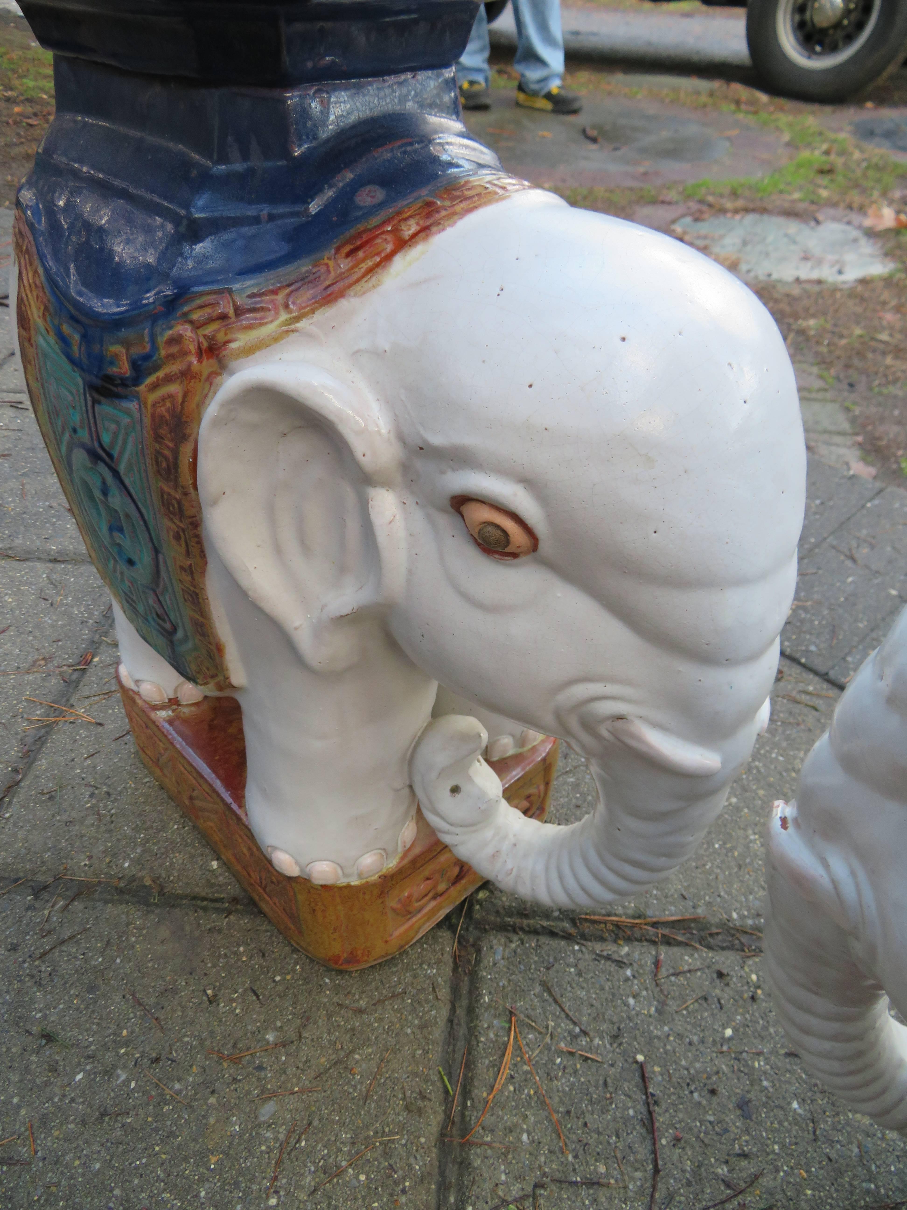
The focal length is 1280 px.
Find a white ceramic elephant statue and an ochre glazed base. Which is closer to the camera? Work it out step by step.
White ceramic elephant statue: at (504, 547), depth ≈ 58.6 cm
Ochre glazed base: at (305, 905), depth ≈ 82.9 cm
Depths: 58.6 < 82.9
Closer: white ceramic elephant statue
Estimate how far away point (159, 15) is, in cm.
61.0
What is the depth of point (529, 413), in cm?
56.4
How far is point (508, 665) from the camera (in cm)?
61.4
